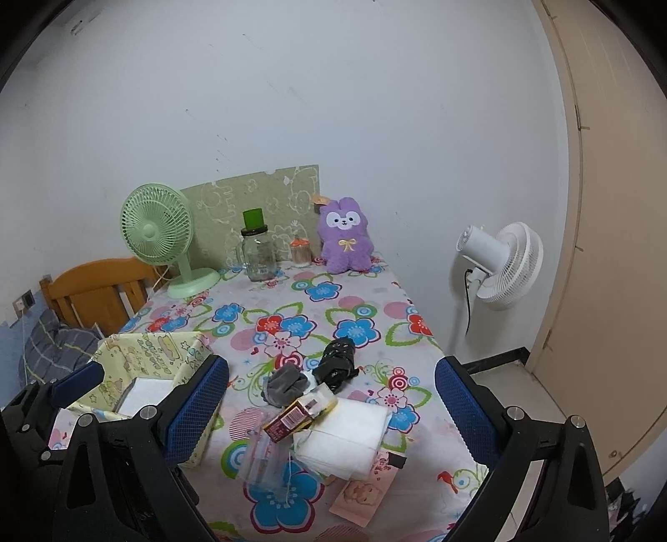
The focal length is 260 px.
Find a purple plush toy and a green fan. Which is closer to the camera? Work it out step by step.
Purple plush toy: pixel (341, 228), depth ~ 65.4 cm
Green fan: pixel (156, 217), depth ~ 48.3 cm
Comparison: 48.3 < 65.4
Closer: green fan
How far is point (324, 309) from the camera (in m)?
0.513
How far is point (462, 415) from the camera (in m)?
0.079
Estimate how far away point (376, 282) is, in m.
0.601
